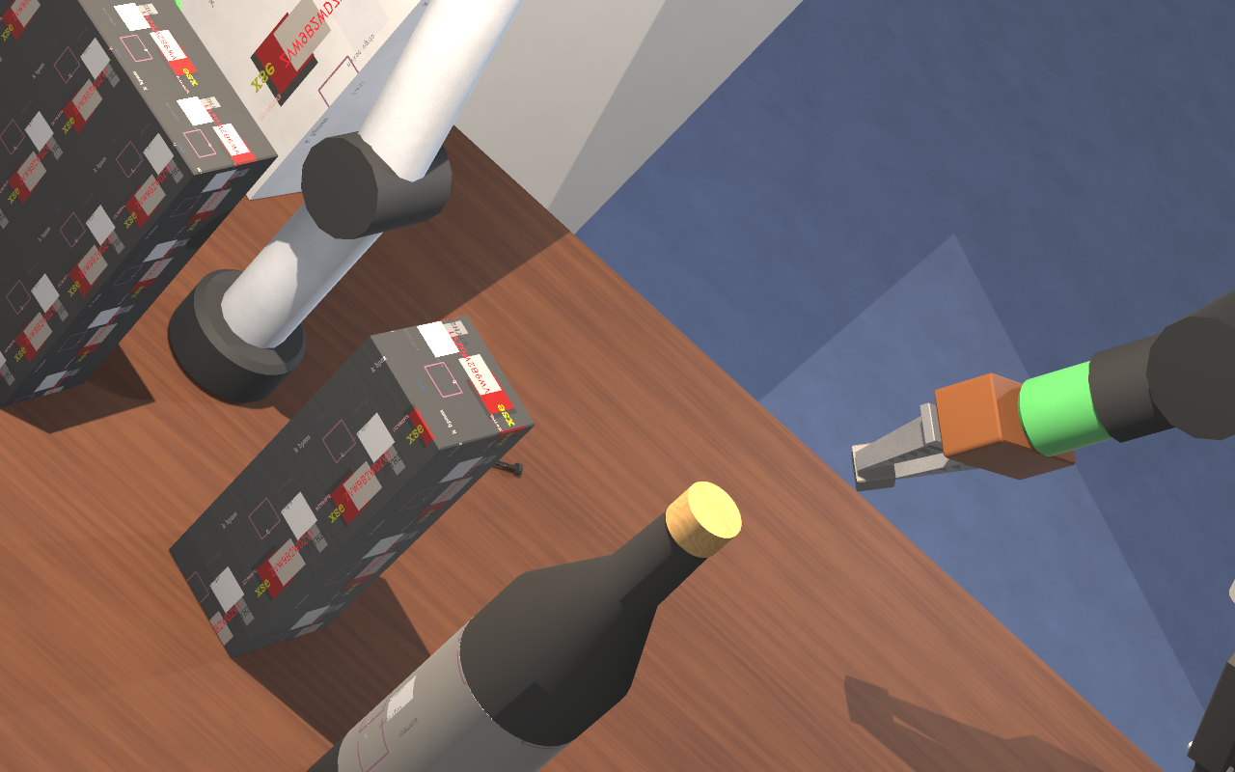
Query: how far the box at x=350, y=482 from the spot at pixel x=495, y=431
Result: Around 8 cm.
Query: What distance is the spot at pixel x=482, y=649 from the camera at?
Result: About 141 cm from the camera.
Query: Which of the spot at pixel x=255, y=112 and the spot at pixel x=495, y=431 is at the front, depth-wise?
Result: I'd say the spot at pixel x=495, y=431.
Query: Which is nearer to the camera, would you say: the spot at pixel x=179, y=396 or the bottle at x=538, y=656?
Result: I'd say the bottle at x=538, y=656.
